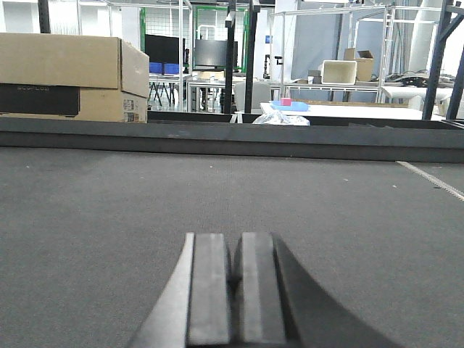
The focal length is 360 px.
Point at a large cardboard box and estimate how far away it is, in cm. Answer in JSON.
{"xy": [77, 77], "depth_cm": 95.0}
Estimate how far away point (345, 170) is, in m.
0.82
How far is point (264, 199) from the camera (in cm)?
63.1
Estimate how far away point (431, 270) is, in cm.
43.1
